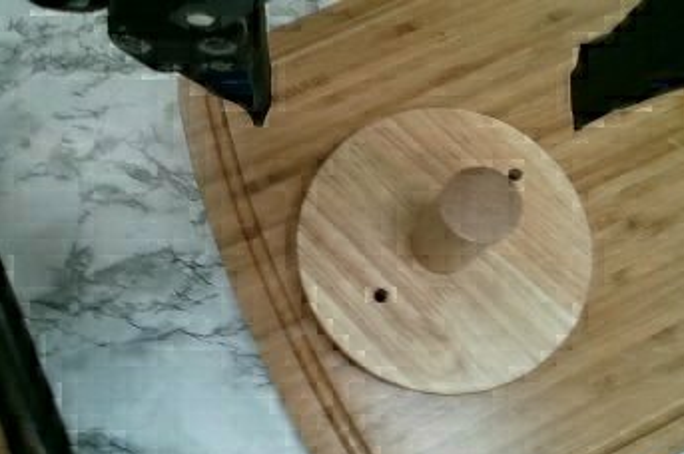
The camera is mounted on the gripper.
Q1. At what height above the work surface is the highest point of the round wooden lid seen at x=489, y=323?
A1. 11 centimetres

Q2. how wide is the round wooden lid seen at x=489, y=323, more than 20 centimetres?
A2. nope

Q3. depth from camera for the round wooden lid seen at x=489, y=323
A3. 29 centimetres

